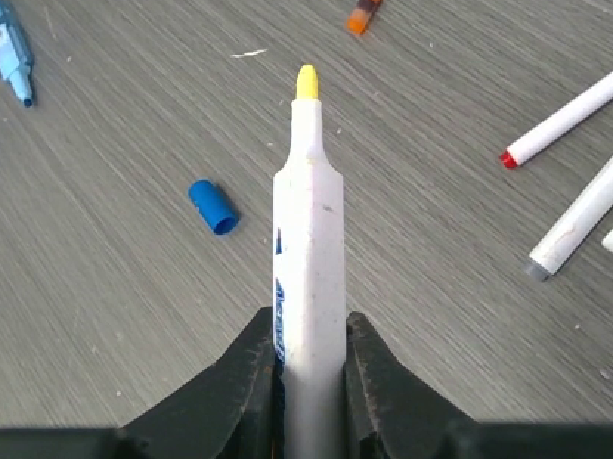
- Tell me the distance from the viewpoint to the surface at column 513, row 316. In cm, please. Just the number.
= 27.5
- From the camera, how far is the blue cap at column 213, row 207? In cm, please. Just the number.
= 35.1
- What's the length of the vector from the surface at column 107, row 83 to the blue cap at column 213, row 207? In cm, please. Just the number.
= 14.6
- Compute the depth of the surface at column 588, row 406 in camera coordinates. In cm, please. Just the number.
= 25.3
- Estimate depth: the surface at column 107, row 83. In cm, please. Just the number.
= 43.5
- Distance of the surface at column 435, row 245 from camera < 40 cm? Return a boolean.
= true
